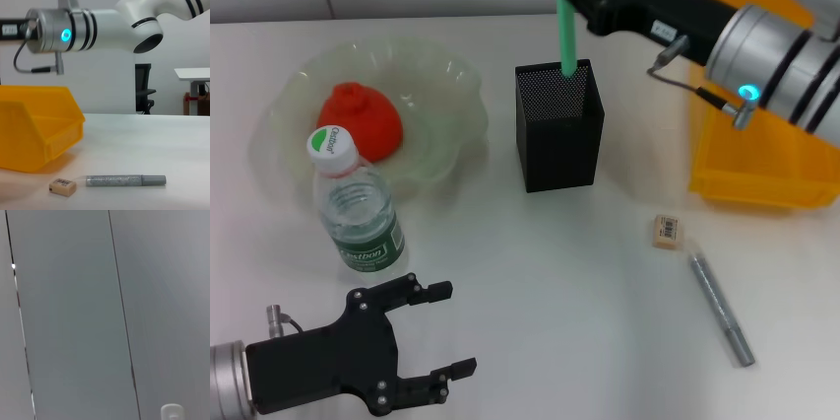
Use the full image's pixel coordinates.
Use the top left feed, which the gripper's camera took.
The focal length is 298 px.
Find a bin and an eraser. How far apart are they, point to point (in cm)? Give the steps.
Bin: at (14, 121), depth ≈ 45.4 cm
Eraser: at (62, 186), depth ≈ 40.4 cm
Gap across the image ≈ 11.1 cm
Depth gap = 45.4 - 40.4 = 5.0 cm
Total distance = √(gap across the image² + depth gap²) = √(11.1² + 5.0²) = 12.2 cm
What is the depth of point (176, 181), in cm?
42.7
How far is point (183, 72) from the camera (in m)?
2.195
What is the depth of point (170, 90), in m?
2.633
